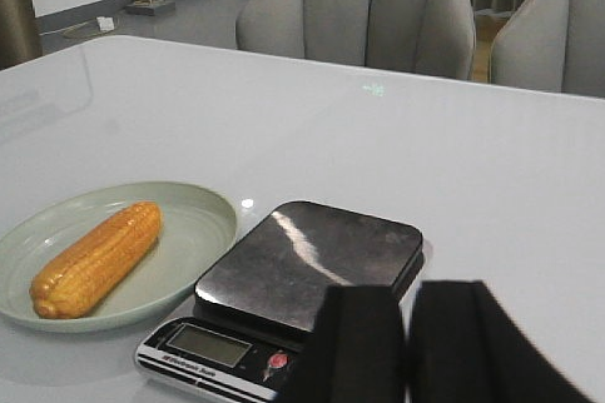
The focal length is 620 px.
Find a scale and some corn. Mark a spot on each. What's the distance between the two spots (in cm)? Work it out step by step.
Scale: pixel (227, 346), depth ≈ 41.0 cm
Corn: pixel (77, 279), depth ≈ 45.1 cm
Gap across the image ≈ 12.5 cm
Depth gap = 45.1 − 41.0 = 4.1 cm
Straight-line distance = √(gap across the image² + depth gap²) = √(12.5² + 4.1²) = 13.2 cm
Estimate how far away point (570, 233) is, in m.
0.566
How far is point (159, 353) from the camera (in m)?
0.406
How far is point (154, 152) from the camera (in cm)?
71.9
